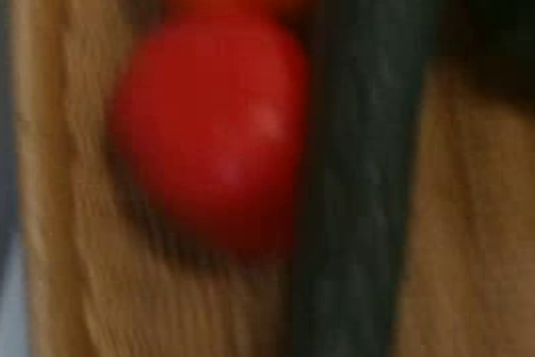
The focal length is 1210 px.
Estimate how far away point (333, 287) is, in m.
0.335
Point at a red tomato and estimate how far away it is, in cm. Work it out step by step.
Location: (211, 93)
Edges: (197, 238), (215, 12)
Size in pixels = sqrt((215 - 197)^2 + (238 - 12)^2) = 227 px
Actual size: about 7.2 cm
Depth = focal length * actual size / size in pixels = 1210 * 7.2 / 227 = 38.4 cm
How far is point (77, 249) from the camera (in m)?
0.387
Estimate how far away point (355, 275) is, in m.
0.336
